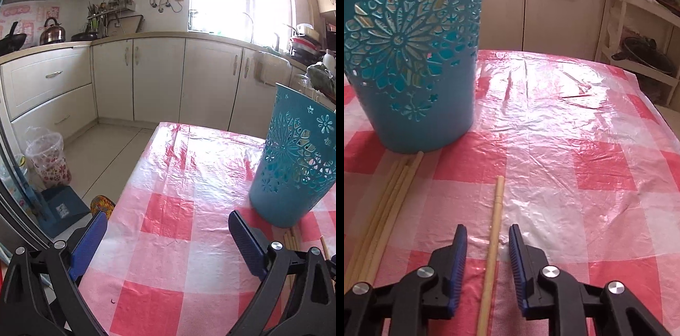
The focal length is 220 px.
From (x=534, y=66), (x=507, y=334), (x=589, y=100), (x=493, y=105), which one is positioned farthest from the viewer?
(x=534, y=66)

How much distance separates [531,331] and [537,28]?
109.5 cm

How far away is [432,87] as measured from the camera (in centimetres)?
13.0

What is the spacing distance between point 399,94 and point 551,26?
3.278 ft

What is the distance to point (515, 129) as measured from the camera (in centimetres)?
19.7

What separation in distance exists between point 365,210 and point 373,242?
29mm

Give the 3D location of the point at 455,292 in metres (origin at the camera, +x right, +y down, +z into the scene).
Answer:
(-0.021, 0.048, 0.071)

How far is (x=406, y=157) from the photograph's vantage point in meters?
0.166

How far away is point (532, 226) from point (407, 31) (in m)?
0.140

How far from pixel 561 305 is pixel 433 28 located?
0.146 meters

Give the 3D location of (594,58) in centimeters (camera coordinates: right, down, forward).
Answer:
(43.2, -55.9, 93.8)

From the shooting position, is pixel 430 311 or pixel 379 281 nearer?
pixel 430 311

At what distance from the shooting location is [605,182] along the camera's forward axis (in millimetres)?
161

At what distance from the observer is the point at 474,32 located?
0.130m

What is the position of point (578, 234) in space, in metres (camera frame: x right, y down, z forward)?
(0.044, 0.042, 0.131)

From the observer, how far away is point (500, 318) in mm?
94

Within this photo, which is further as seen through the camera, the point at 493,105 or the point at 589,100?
the point at 589,100

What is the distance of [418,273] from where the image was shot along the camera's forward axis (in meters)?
0.070

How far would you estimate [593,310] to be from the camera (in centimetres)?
6.4

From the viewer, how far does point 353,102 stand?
22.2 centimetres

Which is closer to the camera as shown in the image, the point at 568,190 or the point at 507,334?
the point at 507,334

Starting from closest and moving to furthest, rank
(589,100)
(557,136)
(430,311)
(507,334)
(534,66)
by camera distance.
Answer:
(430,311)
(507,334)
(557,136)
(589,100)
(534,66)
